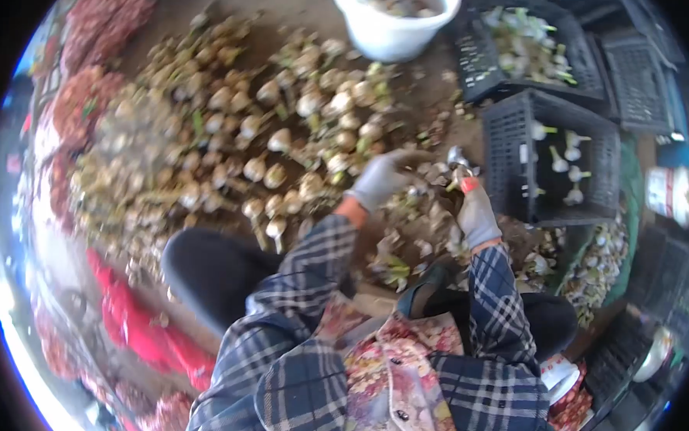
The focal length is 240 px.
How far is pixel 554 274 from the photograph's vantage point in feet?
1.813

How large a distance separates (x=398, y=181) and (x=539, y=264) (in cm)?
63.2

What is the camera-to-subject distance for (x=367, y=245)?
2.209ft

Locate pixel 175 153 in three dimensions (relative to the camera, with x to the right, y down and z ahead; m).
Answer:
(-0.467, -0.171, 0.524)

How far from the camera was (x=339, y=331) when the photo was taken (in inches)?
16.02

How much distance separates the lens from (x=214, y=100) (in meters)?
0.534

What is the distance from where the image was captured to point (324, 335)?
385 mm

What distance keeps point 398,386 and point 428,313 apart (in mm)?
405

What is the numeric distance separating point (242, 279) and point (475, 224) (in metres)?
0.395

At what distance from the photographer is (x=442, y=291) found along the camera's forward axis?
58.0cm

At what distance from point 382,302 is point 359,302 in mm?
80

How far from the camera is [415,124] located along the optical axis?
23.16 inches

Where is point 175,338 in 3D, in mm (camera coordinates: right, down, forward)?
(-812, 577, 818)

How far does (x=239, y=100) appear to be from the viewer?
58.5 centimetres

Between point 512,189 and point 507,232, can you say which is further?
point 507,232

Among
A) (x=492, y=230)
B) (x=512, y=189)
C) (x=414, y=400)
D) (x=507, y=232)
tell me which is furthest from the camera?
(x=507, y=232)

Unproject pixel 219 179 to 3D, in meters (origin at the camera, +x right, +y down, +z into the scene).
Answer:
(-0.354, -0.102, 0.610)

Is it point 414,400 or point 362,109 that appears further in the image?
point 362,109

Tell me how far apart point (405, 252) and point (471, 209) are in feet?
1.035

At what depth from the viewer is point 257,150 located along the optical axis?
626 mm

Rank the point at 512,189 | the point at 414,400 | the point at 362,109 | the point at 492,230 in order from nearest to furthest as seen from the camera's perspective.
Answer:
the point at 414,400 < the point at 492,230 < the point at 512,189 < the point at 362,109

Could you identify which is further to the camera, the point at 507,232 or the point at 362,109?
the point at 507,232

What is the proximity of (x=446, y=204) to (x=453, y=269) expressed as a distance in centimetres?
30.0
